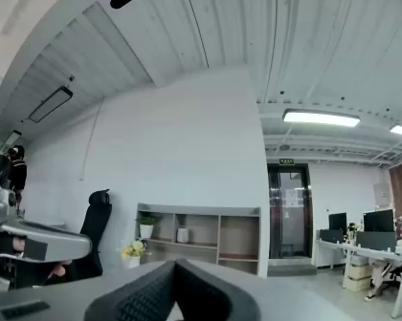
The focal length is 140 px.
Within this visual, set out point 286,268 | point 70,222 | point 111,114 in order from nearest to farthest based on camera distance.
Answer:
point 70,222
point 111,114
point 286,268

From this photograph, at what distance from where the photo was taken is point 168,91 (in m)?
1.580

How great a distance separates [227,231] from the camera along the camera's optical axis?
0.932 meters

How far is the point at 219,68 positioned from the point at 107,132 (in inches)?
59.08

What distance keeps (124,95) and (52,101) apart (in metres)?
0.994

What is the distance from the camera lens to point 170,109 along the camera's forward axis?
1.452 m

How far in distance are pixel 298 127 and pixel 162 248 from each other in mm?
2891

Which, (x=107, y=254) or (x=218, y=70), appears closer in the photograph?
(x=107, y=254)

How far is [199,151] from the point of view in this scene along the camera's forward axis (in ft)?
3.939

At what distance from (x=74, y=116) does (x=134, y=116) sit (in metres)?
1.505

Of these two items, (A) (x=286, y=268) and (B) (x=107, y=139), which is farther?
(A) (x=286, y=268)

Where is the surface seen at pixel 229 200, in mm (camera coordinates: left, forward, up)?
(-206, 1010, -277)

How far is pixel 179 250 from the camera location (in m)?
0.920

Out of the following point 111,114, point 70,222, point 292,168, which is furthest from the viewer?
point 292,168

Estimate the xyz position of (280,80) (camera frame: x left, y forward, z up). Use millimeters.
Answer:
(-1057, 1780, 1064)

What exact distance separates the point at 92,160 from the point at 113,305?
6.162 feet

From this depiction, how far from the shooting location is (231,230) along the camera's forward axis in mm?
930

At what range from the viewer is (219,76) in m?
1.526

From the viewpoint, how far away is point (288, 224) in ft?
10.340

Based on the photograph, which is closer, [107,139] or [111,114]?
[107,139]

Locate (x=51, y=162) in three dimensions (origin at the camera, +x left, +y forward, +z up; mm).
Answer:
(2480, 1682, 105)

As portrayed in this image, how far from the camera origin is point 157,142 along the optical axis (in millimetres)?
1319

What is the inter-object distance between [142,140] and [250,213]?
114.4cm
